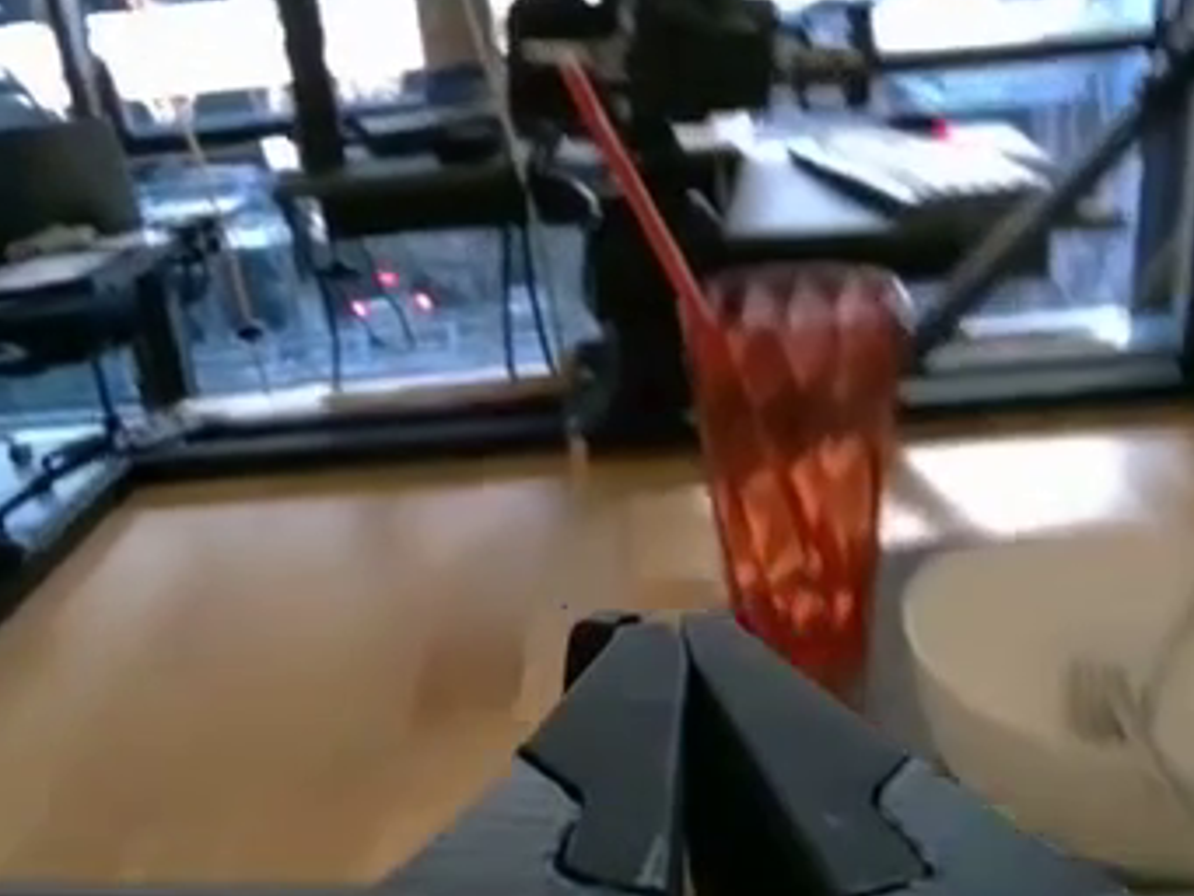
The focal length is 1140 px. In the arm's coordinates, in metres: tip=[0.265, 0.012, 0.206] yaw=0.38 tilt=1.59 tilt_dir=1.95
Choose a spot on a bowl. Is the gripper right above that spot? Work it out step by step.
Bowl: pixel (1164, 684)
Spot straight below the gripper: below the picture
Error right in the picture ≈ 0.195 m
Error up in the picture ≈ 0.274 m
Picture right, in the arm's axes = (cos(yaw), sin(yaw)) = (cos(0.38), sin(0.38)) = (0.929, 0.371)
Picture up, in the arm's axes = (-sin(yaw), cos(yaw)) = (-0.371, 0.929)
Move = error right × picture right + error up × picture up = 0.195 × (0.929, 0.371) + 0.274 × (-0.371, 0.929) = (0.080, 0.327) m
Target = tip + move = (0.265, 0.012) + (0.080, 0.327) = (0.345, 0.339) m
Length of the move = √(0.080² + 0.327²) = 0.337 m
Lined up (within 0.02 m)? 0.337 ≥ 0.02, so no
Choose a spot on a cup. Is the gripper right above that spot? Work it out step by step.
Cup: pixel (803, 463)
Spot straight below the gripper: below the picture
Error right in the picture ≈ 0.071 m
Error up in the picture ≈ 0.326 m
Picture right, in the arm's axes = (cos(yaw), sin(yaw)) = (cos(0.38), sin(0.38)) = (0.929, 0.371)
Picture up, in the arm's axes = (-sin(yaw), cos(yaw)) = (-0.371, 0.929)
Move = error right × picture right + error up × picture up = 0.071 × (0.929, 0.371) + 0.326 × (-0.371, 0.929) = (-0.055, 0.329) m
Target = tip + move = (0.265, 0.012) + (-0.055, 0.329) = (0.210, 0.341) m
Length of the move = √((-0.055)² + 0.329²) = 0.334 m
Lined up (within 0.02 m)? 0.334 ≥ 0.02, so no
